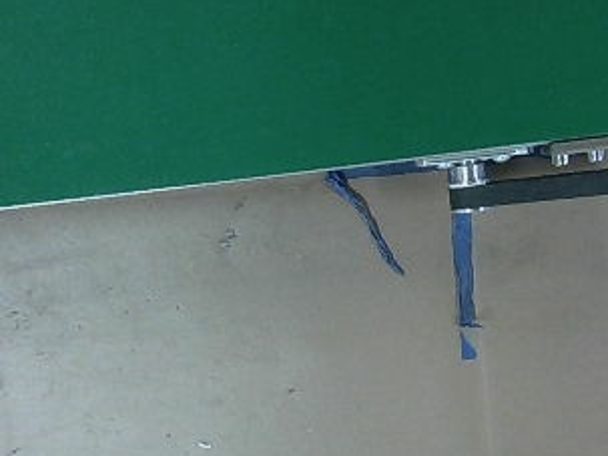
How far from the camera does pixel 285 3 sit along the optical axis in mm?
391

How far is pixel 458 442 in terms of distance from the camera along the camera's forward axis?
1.549 feet

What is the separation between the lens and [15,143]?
1.326ft

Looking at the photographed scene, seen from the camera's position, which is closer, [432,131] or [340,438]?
[432,131]

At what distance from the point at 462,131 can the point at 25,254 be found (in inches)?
9.23

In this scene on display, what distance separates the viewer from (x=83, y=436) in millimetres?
489

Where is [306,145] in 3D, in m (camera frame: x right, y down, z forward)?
(0.001, -0.035, 0.393)

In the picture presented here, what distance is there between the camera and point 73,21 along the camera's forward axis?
40.0 cm

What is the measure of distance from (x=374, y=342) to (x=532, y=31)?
6.91 inches

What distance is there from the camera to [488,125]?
0.385m

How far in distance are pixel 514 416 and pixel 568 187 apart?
13.4 cm

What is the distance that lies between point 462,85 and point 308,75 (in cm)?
6.5

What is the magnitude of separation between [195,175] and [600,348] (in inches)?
8.71

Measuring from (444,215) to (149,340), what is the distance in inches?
6.41

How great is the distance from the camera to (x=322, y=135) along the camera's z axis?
1.288 ft

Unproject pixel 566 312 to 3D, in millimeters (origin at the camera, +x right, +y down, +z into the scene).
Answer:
(132, 42, 461)

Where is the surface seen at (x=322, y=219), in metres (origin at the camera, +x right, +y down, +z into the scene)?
(0.009, -0.004, 0.468)

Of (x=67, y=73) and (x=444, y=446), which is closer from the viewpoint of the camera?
(x=67, y=73)

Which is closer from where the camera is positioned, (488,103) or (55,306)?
(488,103)

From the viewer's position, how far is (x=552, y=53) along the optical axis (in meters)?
0.382

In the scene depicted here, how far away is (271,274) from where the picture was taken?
473 mm
